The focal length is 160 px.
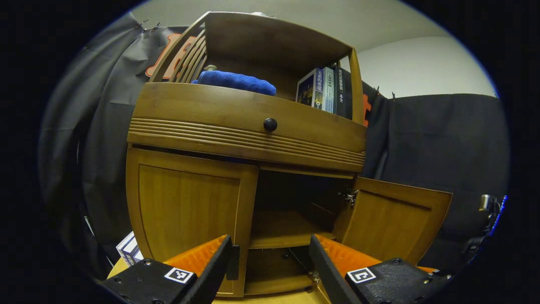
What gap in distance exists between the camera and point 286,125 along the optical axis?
295mm

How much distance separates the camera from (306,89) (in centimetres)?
55.8

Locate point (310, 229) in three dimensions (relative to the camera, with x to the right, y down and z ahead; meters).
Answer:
(0.122, 0.260, 0.417)

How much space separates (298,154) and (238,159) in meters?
0.113

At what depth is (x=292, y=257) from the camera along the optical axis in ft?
1.908

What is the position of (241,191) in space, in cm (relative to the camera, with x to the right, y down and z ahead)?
(-5.4, 8.2, 28.4)

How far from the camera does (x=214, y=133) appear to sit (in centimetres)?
25.9

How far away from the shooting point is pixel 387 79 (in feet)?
3.109

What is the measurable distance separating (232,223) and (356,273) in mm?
275

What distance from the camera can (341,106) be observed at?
46.4 centimetres

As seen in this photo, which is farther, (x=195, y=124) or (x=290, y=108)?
(x=290, y=108)

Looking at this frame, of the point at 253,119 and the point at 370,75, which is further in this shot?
the point at 370,75

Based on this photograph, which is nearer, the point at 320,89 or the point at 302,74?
the point at 320,89

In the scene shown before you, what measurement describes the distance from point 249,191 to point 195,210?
114mm

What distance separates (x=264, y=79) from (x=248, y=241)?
739mm

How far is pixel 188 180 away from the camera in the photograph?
25.3 cm

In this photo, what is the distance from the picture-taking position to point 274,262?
1.771 ft

